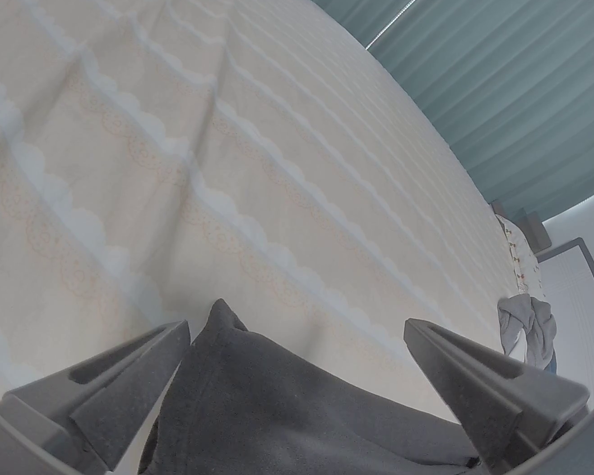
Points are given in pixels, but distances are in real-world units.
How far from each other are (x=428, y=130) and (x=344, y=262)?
75.7 cm

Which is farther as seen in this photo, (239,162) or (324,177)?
(324,177)

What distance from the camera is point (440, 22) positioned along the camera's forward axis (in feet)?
2.561

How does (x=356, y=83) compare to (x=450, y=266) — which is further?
(x=356, y=83)

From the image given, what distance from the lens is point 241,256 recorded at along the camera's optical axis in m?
0.150

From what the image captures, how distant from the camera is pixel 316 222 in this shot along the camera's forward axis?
20.2cm

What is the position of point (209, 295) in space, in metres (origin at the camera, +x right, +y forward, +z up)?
(-0.050, 0.129, -0.034)

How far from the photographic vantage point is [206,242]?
0.455 ft

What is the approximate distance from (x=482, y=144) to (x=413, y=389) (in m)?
1.537

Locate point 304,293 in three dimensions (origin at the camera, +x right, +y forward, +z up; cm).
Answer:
(0.6, 16.9, -4.1)

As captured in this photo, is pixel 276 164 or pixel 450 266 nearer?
pixel 276 164

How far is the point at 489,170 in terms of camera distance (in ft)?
3.930

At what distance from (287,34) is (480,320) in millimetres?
654

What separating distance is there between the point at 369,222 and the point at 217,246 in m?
0.169

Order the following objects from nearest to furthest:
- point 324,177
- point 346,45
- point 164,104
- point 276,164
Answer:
point 164,104 → point 276,164 → point 324,177 → point 346,45

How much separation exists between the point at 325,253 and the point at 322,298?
0.038 metres

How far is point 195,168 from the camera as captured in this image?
14.9cm

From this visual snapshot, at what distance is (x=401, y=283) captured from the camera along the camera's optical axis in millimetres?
245

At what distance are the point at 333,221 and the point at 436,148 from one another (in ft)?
2.116

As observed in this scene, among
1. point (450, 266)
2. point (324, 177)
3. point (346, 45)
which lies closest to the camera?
point (324, 177)

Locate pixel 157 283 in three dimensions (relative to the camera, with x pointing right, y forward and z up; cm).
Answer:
(-7.3, 11.3, -2.6)

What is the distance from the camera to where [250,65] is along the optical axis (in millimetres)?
235

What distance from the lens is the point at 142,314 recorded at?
10.2 centimetres
